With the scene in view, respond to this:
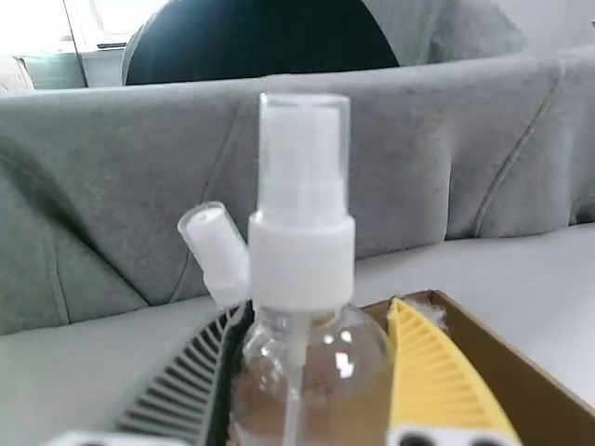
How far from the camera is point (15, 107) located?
0.28 m

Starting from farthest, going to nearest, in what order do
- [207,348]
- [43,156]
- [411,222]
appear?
1. [411,222]
2. [43,156]
3. [207,348]

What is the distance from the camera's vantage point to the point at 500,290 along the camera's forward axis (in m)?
0.35

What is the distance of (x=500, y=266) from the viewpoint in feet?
1.25

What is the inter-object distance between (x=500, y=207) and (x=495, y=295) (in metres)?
0.13

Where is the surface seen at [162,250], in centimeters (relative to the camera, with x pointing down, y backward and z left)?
(2.3, -38.2, 12.5)

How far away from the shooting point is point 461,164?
0.39m

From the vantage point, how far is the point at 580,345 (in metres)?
0.28

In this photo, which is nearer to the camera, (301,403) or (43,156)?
(301,403)

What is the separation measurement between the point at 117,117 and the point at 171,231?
0.11m

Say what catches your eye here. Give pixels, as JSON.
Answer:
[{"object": "clear bottle", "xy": [303, 363]}]

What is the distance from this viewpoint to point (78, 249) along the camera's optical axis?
1.181 ft

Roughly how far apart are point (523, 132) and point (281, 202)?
36.1cm

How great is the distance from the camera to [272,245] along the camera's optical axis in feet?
0.29

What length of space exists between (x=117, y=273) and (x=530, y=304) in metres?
0.35

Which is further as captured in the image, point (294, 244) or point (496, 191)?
point (496, 191)

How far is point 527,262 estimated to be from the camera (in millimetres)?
384

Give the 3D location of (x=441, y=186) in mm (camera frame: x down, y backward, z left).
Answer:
(-36, -397, -134)
